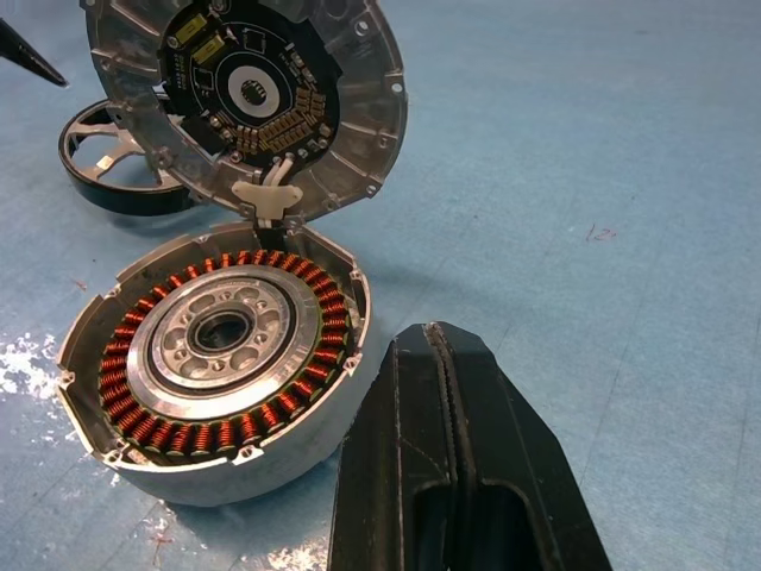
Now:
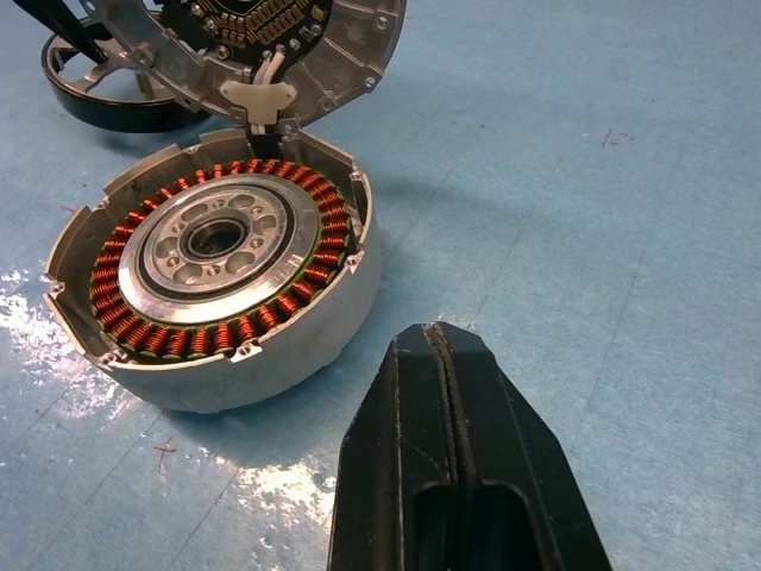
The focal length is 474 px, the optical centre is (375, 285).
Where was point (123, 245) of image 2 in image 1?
[132, 333]
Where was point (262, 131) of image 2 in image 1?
[268, 225]
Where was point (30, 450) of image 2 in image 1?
[25, 538]
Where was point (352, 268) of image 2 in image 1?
[351, 371]
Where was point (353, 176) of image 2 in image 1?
[353, 275]
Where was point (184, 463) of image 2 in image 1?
[180, 555]
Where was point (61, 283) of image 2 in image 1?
[71, 373]
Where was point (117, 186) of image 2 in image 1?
[129, 274]
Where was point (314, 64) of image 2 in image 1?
[320, 171]
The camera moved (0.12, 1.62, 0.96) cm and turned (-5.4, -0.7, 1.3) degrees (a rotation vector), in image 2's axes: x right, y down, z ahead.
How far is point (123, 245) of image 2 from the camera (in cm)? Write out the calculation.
Match in image 1: (132, 333)
Lens distortion: small
Corrected for the turn = (132, 333) rotated by (5.4, 0.7, -1.3) degrees = (141, 293)
Shift in y = 293 − 245 = 48 px
Pixels from centre = 293 − 285 = 8 px
Depth = (focal length × move down − pixels from centre × move ahead) / shift = (474 × 1.62 − 8 × 0.96) / 48 = (767.88 − 7.68) / 48 = 760.2 / 48 = 15.8 cm
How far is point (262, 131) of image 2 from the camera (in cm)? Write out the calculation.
Match in image 1: (268, 225)
Lens distortion: small
Corrected for the turn = (268, 225) rotated by (5.4, 0.7, -1.3) degrees = (271, 182)
Shift in y = 182 − 131 = 51 px
Pixels from centre = 182 − 285 = -103 px
Depth = (focal length × move down − pixels from centre × move ahead) / shift = (474 × 1.62 − (-103) × 0.96) / 51 = (767.88 − (-98.88)) / 51 = 866.76 / 51 = 17.0 cm
